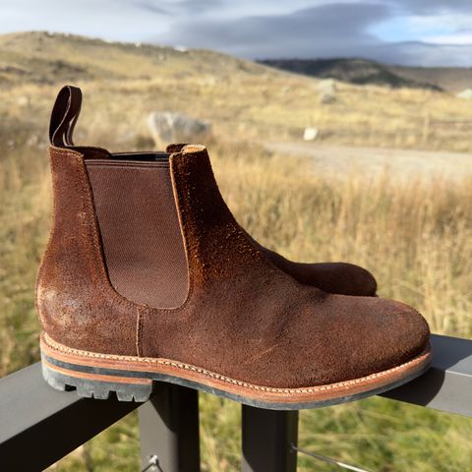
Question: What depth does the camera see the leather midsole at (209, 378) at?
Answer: Roughly 646 millimeters.

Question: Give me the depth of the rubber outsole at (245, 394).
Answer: About 640 millimeters.

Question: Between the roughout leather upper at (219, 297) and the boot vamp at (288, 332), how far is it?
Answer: They're about 60 millimeters apart.

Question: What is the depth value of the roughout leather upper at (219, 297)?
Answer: Somewhere near 635 millimeters.

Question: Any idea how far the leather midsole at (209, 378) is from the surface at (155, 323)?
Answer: Somewhere around 60 millimeters.

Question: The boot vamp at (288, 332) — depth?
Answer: It's 638 millimeters away.

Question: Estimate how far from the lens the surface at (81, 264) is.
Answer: Close to 652 millimeters.

